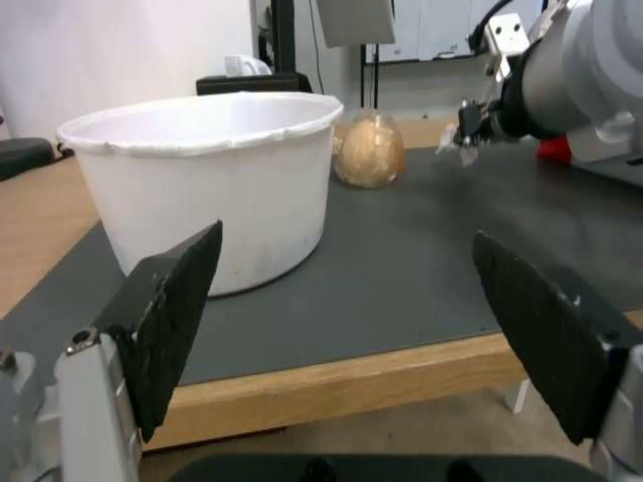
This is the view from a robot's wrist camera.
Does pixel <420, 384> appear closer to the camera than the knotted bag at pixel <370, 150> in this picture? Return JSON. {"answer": true}
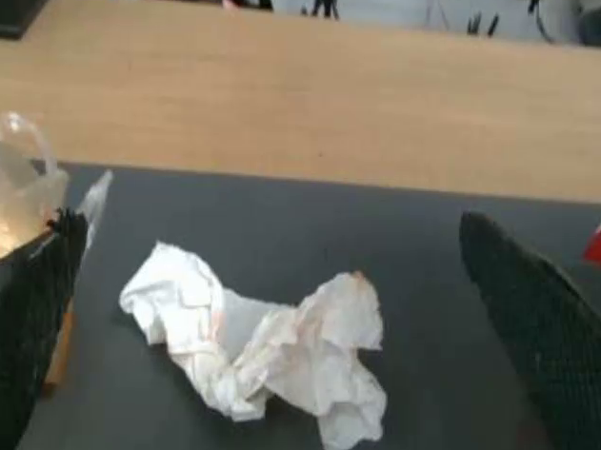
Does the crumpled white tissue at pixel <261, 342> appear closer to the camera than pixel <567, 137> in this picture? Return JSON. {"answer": true}
